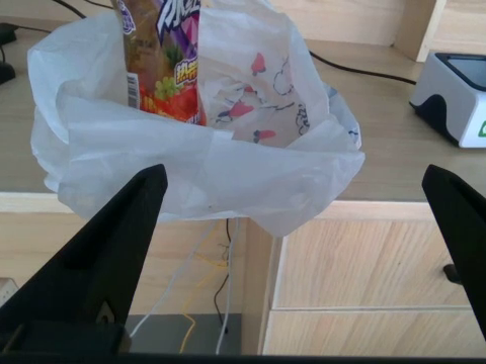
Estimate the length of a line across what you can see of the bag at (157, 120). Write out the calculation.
True size ≈ 23.1 cm
Endpoints: (34, 126), (350, 113)
Size in pixels = sqrt((350 - 34)^2 + (126 - 113)^2) = 316 px
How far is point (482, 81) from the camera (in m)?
0.34
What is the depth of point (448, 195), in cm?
11.5
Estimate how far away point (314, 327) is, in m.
0.37
